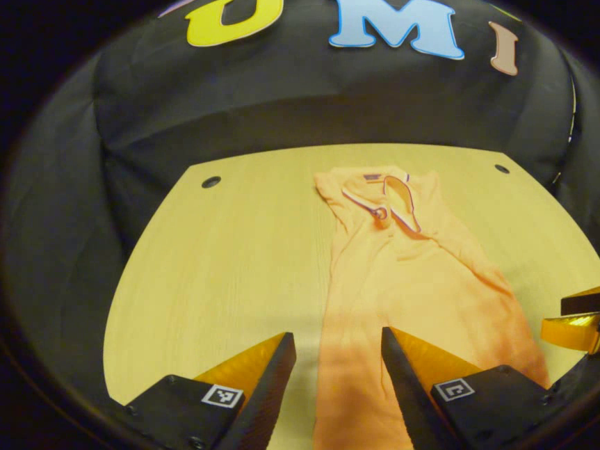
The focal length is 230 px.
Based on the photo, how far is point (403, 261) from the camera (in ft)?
0.978

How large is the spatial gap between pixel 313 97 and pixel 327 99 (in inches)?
1.63

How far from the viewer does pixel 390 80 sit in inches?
18.31

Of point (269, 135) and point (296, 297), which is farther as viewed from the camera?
point (269, 135)

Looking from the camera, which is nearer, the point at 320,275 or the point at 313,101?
the point at 320,275

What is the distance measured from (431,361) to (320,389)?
6.67 inches

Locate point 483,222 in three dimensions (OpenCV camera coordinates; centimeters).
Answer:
(36.2, -1.3, 33.3)

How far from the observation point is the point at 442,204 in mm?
389

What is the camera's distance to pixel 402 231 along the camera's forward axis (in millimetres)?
342

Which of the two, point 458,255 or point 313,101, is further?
point 313,101

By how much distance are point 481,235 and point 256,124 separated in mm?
656

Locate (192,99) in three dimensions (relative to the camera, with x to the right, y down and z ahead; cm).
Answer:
(-33.5, -42.0, 50.6)

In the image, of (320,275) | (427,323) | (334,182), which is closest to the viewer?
(427,323)

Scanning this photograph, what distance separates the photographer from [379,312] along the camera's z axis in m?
0.244

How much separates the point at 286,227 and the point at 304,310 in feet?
0.584

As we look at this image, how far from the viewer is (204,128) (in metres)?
0.587

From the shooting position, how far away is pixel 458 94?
443mm

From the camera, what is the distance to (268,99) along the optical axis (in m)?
0.530

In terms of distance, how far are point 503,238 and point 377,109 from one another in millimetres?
517

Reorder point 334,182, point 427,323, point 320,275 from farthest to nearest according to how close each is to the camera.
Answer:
point 334,182, point 320,275, point 427,323

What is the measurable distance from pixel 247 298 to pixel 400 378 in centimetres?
24.7

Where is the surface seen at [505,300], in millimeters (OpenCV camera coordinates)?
(296, 124, 202)

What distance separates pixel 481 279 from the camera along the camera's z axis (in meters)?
0.242
